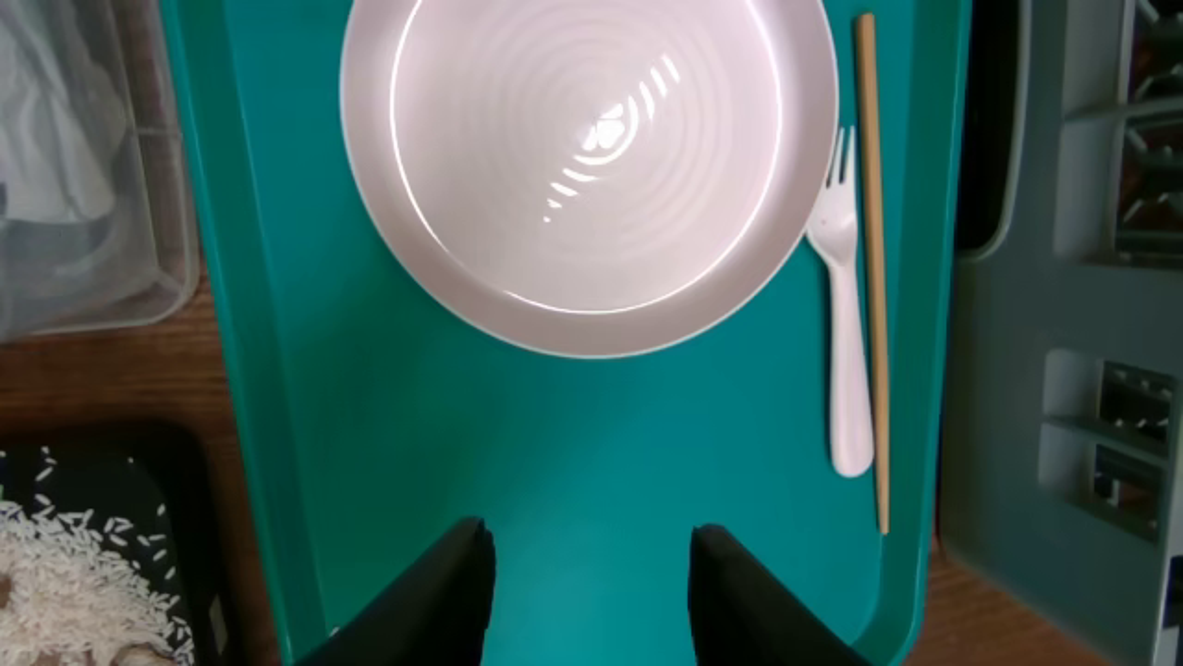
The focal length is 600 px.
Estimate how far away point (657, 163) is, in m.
0.245
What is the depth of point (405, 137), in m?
0.228
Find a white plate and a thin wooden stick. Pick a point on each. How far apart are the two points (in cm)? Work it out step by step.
White plate: at (588, 137), depth ≈ 24.0 cm
Thin wooden stick: at (869, 76), depth ≈ 24.8 cm
Gap in the image plane ≈ 12.0 cm
Depth gap = 24.8 - 24.0 = 0.8 cm
Distance = sqrt(gap in the image plane^2 + depth gap^2) = sqrt(12.0^2 + 0.8^2) = 12.0 cm
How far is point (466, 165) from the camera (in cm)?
23.5
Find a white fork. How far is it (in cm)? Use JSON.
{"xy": [832, 230], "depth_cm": 25.9}
